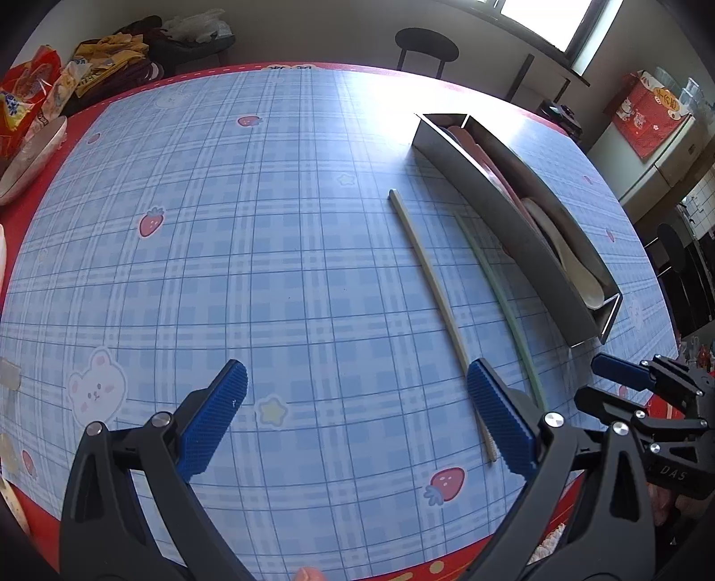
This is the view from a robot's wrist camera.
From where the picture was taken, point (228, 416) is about 0.086 metres away.
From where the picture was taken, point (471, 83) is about 1.025 metres away.
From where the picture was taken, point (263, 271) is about 0.178 metres away.
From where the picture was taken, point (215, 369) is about 0.144 metres away.
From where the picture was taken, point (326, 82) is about 0.323 metres away.
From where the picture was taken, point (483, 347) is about 0.183 metres away.
